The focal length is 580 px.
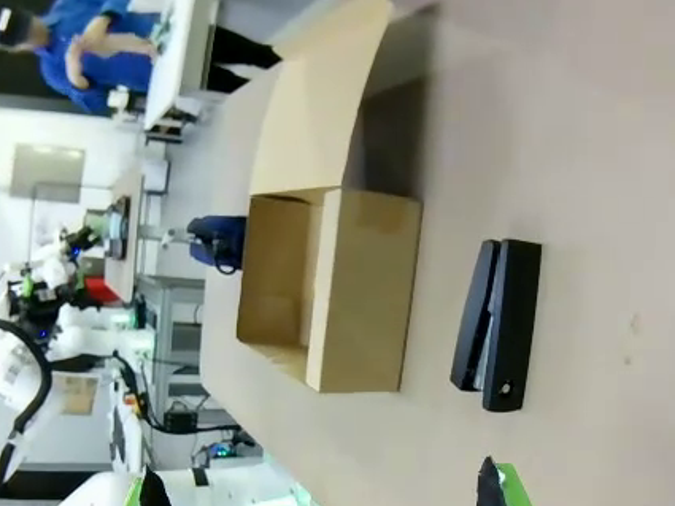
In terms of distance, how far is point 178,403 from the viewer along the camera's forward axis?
240.6cm

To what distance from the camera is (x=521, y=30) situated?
1.403 ft

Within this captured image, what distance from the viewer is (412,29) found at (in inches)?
22.39

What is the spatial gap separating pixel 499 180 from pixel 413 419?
229 mm

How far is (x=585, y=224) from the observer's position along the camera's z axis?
1.191 ft

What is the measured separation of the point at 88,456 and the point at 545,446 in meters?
6.115

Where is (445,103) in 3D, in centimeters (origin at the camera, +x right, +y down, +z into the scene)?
(9.8, -13.7, 51.1)

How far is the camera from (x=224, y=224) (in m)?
0.831

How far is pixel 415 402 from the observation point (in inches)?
20.15

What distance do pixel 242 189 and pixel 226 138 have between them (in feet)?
0.563

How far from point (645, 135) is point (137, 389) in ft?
7.949

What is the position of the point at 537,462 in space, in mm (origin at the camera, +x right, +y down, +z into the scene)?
(144, 145, 374)

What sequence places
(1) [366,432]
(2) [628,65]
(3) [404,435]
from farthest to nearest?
(1) [366,432] > (3) [404,435] > (2) [628,65]

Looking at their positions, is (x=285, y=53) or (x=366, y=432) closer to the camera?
(x=366, y=432)

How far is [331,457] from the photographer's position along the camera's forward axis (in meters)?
0.643

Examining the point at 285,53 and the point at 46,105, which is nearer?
the point at 285,53

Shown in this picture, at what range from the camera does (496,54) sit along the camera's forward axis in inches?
17.87

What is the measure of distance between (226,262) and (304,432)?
0.270m

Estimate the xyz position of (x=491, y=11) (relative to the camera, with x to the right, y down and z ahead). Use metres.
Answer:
(0.133, -0.211, 0.461)

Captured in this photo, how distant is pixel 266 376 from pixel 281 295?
7.09 inches

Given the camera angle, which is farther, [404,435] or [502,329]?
[404,435]

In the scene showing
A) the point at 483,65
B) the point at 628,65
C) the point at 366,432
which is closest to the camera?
the point at 628,65

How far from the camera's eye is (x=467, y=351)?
0.413m
